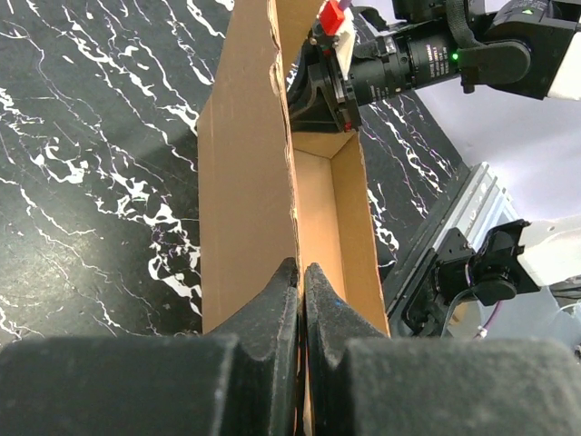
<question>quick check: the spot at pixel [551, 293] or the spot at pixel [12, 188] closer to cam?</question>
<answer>The spot at pixel [12, 188].</answer>
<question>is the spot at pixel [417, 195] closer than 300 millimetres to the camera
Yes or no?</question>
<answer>No.</answer>
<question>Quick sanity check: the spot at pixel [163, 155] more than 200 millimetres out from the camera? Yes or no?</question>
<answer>Yes.</answer>
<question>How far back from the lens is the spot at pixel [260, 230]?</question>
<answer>Approximately 181 millimetres.</answer>
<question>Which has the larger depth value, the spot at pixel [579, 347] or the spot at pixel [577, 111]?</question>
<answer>The spot at pixel [579, 347].</answer>
